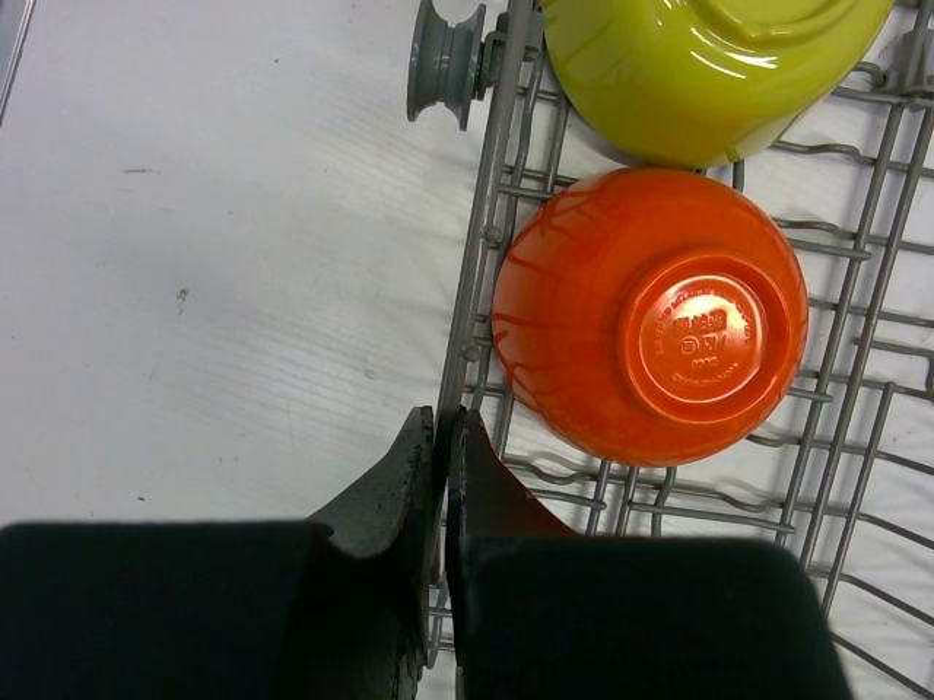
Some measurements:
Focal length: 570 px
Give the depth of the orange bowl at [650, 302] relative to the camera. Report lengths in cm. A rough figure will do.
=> 15 centimeters
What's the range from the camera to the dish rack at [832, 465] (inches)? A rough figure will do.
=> 9 inches
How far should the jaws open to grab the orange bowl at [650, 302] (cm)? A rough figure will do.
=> 9 centimeters
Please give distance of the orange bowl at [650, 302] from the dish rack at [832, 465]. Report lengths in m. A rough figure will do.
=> 0.14 meters
